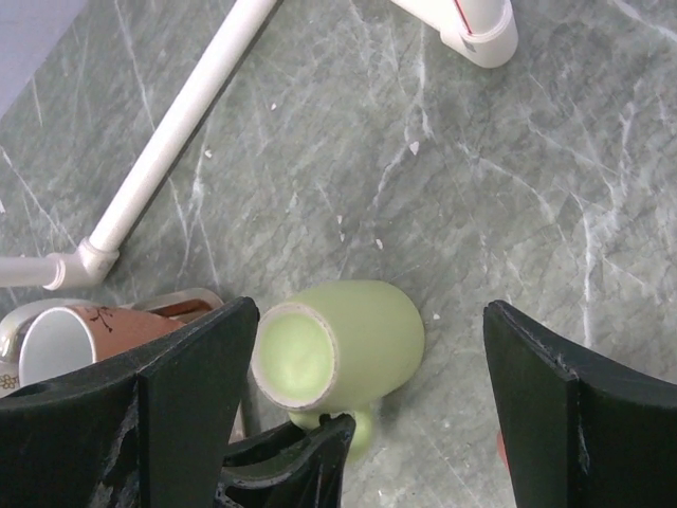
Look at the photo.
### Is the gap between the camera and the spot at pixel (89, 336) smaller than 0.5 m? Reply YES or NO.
YES

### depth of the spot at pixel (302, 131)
0.38 m, roughly.

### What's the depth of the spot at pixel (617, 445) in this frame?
Looks like 0.06 m.

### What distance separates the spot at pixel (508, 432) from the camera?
Looks like 0.12 m.

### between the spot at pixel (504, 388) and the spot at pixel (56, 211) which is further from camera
The spot at pixel (56, 211) is more distant.

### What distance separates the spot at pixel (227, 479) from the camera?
I'd say 0.18 m.

